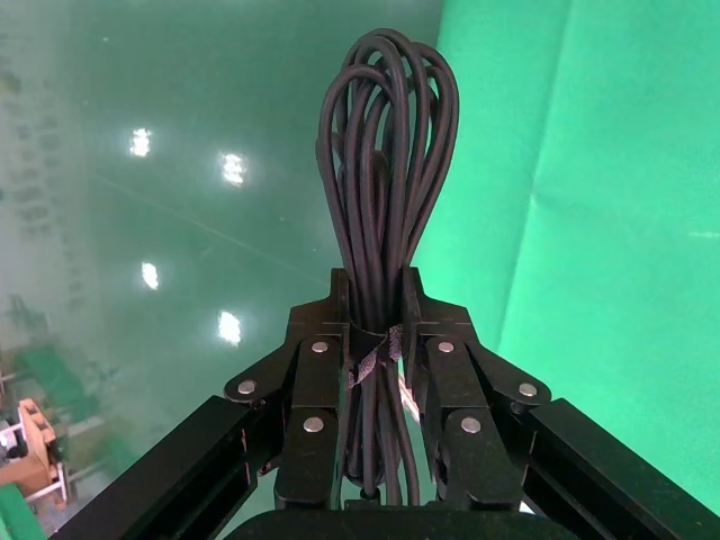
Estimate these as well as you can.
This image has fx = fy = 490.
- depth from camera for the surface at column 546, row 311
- The depth is 366 millimetres.
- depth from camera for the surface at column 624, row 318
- The depth is 332 millimetres.
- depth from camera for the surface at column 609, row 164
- The depth is 318 millimetres.
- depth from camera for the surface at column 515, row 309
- The depth is 382 millimetres.
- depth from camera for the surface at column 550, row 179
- The depth is 345 millimetres.
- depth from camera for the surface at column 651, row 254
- The depth is 313 millimetres.
